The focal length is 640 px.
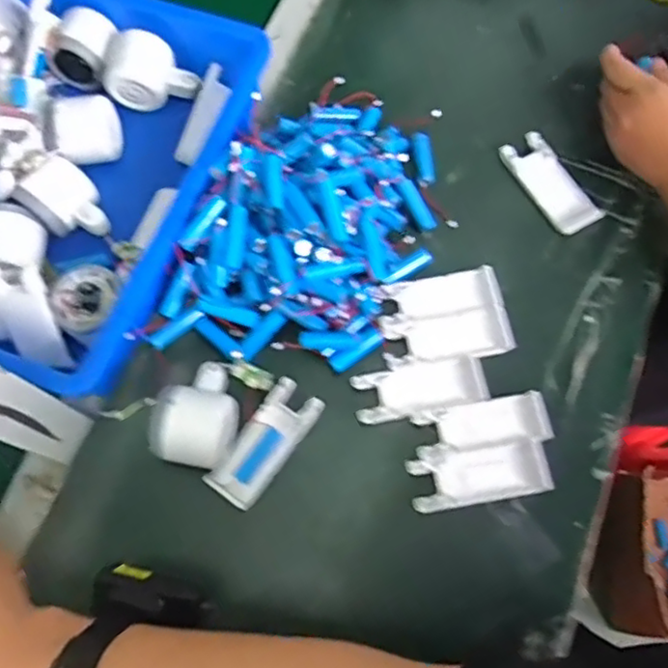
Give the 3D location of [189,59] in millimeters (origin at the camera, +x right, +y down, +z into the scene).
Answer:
(-141, -269, 628)

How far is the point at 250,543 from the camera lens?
502mm

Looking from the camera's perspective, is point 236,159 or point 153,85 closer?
point 236,159

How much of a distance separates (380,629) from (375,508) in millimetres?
90

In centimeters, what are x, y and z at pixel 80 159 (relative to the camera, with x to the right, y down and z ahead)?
(-23.1, -15.9, 58.4)

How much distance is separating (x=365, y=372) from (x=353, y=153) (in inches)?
7.29

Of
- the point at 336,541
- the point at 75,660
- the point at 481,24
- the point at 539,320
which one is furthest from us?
the point at 481,24

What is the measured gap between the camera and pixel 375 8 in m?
0.726

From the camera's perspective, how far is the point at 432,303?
0.570m

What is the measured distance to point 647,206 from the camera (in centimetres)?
59.5

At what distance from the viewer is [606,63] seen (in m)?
0.558

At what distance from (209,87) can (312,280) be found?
0.229 m

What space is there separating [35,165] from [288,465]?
335 millimetres

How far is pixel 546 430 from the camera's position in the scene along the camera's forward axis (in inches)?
20.34

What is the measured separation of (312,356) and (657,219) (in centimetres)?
34.6

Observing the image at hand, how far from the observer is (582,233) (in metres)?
0.600

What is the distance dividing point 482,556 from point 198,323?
0.298 meters

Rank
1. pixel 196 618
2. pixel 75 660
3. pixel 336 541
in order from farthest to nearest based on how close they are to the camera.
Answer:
pixel 336 541 → pixel 196 618 → pixel 75 660

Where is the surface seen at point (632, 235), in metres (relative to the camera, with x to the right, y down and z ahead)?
(0.273, -0.090, 0.586)

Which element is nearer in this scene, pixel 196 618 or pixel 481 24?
pixel 196 618

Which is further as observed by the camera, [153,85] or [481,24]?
[481,24]

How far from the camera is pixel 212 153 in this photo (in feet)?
1.789

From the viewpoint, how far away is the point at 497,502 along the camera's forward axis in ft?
1.657
